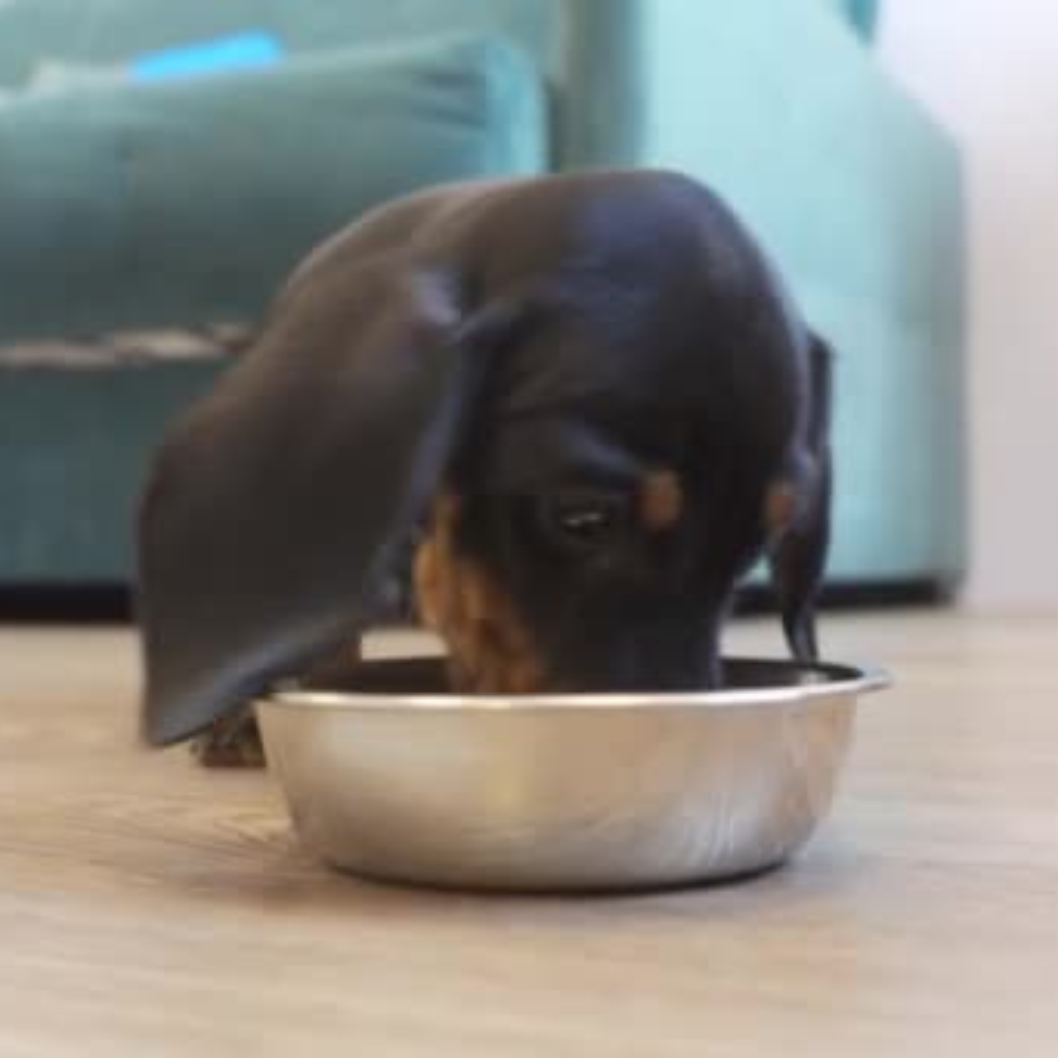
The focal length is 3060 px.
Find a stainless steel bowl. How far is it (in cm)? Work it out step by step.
Location: (561, 778)
Opposite edges: (276, 778), (839, 765)
Span in the image = √((839 − 276)² + (778 − 765)²) = 563 px
Physical span ≈ 12.5 cm
Distance = focal length × physical span ÷ span in the image = 3060 × 12.5 ÷ 563 = 67.9 cm
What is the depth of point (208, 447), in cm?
72.2
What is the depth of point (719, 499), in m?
0.76
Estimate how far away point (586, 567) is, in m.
0.76
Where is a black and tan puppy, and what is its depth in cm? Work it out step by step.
Location: (496, 450)
Opposite edges: (137, 573), (824, 344)
Span in the image = √((824 − 137)² + (573 − 344)²) = 724 px
Physical span ≈ 17.9 cm
Distance = focal length × physical span ÷ span in the image = 3060 × 17.9 ÷ 724 = 75.7 cm
